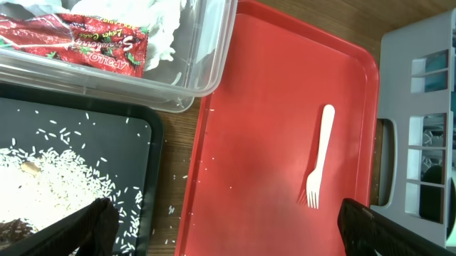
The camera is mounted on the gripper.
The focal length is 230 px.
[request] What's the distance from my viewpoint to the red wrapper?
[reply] 22.0 cm
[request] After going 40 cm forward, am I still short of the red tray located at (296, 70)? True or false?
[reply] False
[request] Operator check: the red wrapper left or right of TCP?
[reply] Left
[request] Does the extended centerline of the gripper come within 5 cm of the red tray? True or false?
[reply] False
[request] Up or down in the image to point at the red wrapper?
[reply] Up
